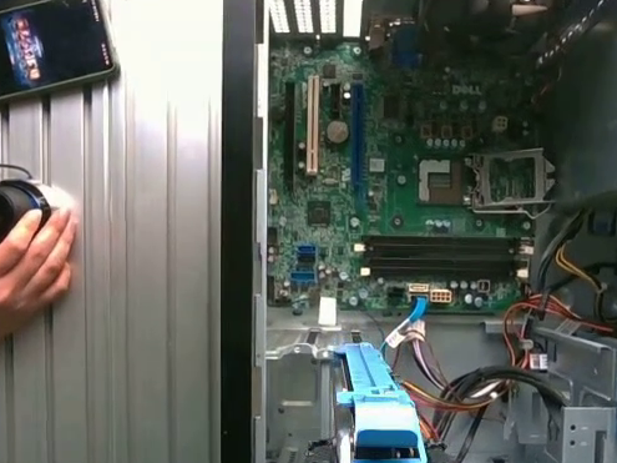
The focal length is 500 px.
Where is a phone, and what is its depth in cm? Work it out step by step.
Location: (29, 45)
Endpoints: (13, 8), (33, 94)
Span in pixels = sqrt((33 - 13)**2 + (94 - 8)**2) = 88 px
Physical span ~ 7.8 cm
Depth = focal length * physical span / span in pixels = 500 * 7.8 / 88 = 44.3 cm
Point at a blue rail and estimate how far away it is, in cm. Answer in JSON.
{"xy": [384, 456], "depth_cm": 14.1}
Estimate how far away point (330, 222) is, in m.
0.447
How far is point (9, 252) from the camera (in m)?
0.407
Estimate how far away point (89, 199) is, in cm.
46.2
